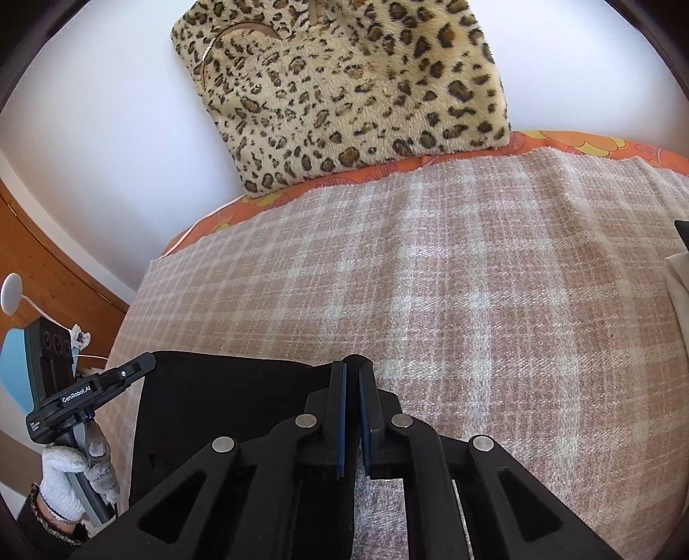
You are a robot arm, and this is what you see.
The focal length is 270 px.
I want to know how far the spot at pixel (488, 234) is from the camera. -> About 152 millimeters.
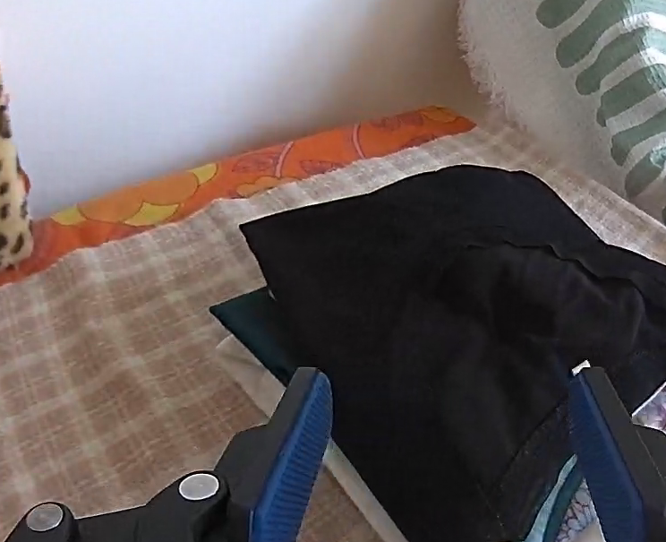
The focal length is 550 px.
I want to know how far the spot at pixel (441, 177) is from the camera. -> About 346 millimeters.
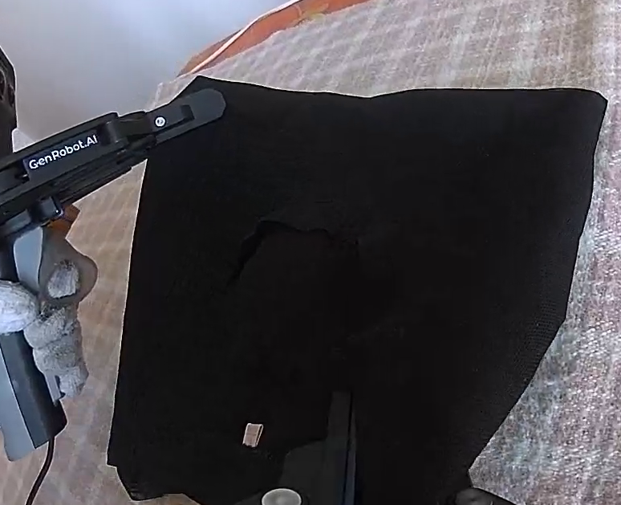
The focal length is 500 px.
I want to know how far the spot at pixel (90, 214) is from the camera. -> About 564 millimeters.
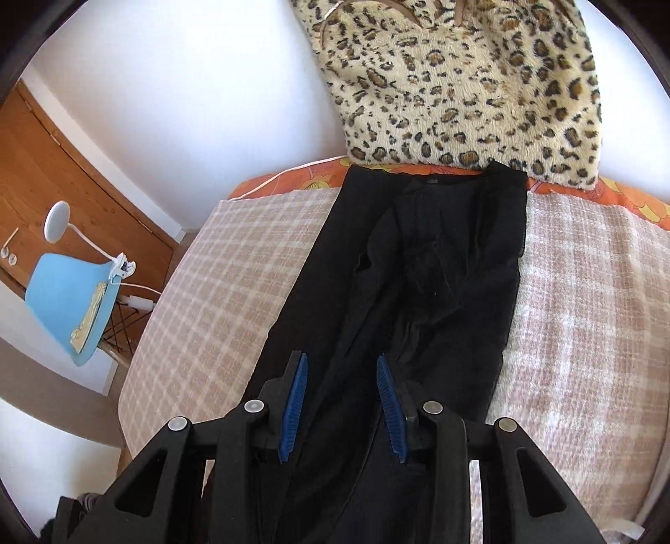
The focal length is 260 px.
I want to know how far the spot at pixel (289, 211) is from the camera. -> About 376 millimeters.
